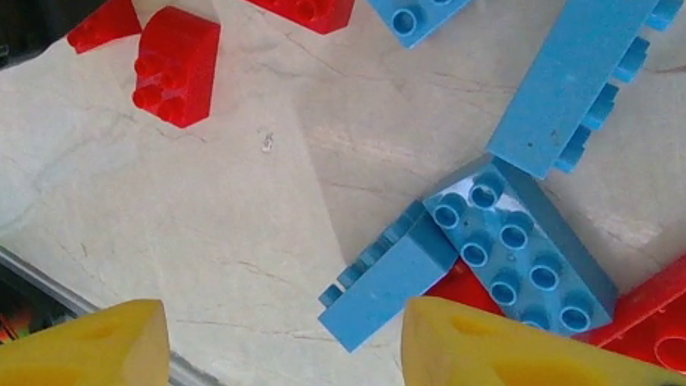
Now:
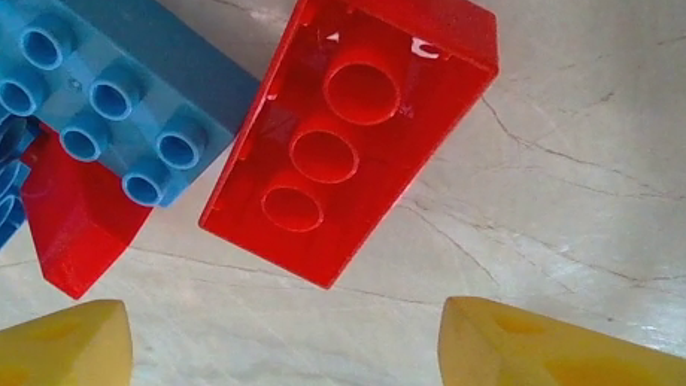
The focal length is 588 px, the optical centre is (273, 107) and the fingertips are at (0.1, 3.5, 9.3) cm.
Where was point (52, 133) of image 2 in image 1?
[470, 277]
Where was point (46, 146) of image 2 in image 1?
[458, 281]
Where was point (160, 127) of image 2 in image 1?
[561, 299]
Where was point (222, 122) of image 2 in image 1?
[605, 308]
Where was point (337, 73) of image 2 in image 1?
out of view
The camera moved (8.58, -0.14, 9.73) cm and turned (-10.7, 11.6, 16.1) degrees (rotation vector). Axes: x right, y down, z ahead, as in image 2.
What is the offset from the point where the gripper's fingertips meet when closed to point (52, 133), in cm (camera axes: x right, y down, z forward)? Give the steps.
In image 1: (470, 277)
Lens distortion: small
With the camera's turn undone = (470, 277) rotated by (10.7, -11.6, -16.1) degrees = (363, 118)
Parallax in x = 363 − 52 = 311 px
Pixels from centre = 363 − 273 = 90 px
Depth = (focal length × move right − pixels from centre × move ahead) / parallax = (588 × 8.58 − 90 × 9.73) / 311 = (5045.04 − 875.7) / 311 = 4169.34 / 311 = 13.4 cm
Right of the camera = (x − centre x) × depth / focal length = (52 − 273) × 13.4 / 588 = -5.0 cm
Down from the camera = (y − centre y) × depth / focal length = (133 − 107) × 13.4 / 588 = 0.6 cm
Offset = (right, down, depth) − fingertips = (-5.0, 0.6, 13.4) − (0.1, 3.5, 9.3) = (-5.1, -2.9, 4.1) cm
Is that point where the fingertips would close? no
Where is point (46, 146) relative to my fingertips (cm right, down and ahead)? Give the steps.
In image 1: (458, 281)
Lens distortion: small
With the camera's turn undone = (458, 281) rotated by (10.7, -11.6, -16.1) degrees = (354, 125)
Parallax in x = 354 − 46 = 308 px
Pixels from centre = 354 − 273 = 81 px
Depth = (focal length × move right − pixels from centre × move ahead) / parallax = (588 × 8.58 − 81 × 9.73) / 308 = (5045.04 − 788.13) / 308 = 4256.91 / 308 = 13.8 cm
Right of the camera = (x − centre x) × depth / focal length = (46 − 273) × 13.8 / 588 = -5.3 cm
Down from the camera = (y − centre y) × depth / focal length = (146 − 107) × 13.8 / 588 = 0.9 cm
Offset = (right, down, depth) − fingertips = (-5.3, 0.9, 13.8) − (0.1, 3.5, 9.3) = (-5.4, -2.6, 4.5) cm
Is that point where the fingertips would close? no
